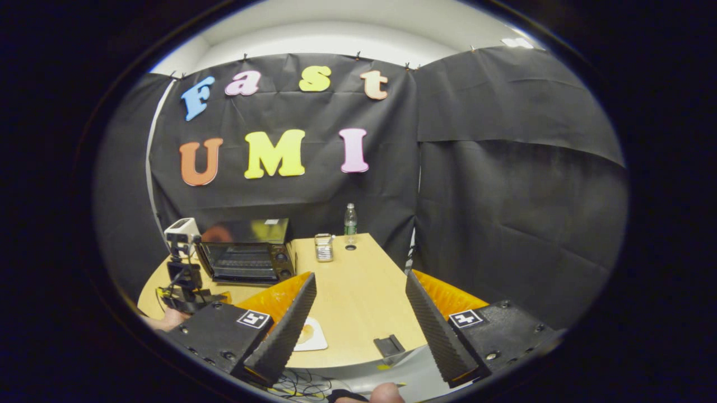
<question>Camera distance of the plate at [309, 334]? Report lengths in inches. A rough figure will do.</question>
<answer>13 in.</answer>
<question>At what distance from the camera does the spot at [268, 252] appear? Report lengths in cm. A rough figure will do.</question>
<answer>51 cm.</answer>
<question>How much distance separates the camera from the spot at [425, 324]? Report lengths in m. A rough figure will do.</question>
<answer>0.08 m.</answer>
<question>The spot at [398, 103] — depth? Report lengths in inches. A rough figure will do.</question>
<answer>40 in.</answer>
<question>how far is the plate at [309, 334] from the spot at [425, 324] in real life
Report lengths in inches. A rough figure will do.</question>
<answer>16 in.</answer>
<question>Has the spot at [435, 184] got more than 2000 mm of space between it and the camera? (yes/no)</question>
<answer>No.</answer>
